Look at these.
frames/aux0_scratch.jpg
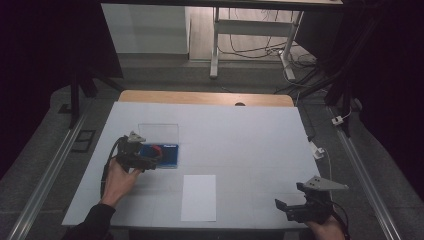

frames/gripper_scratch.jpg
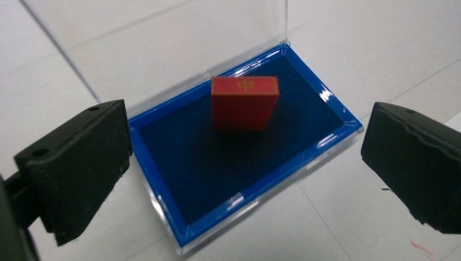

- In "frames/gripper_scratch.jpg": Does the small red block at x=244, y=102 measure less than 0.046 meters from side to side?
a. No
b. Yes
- b. Yes
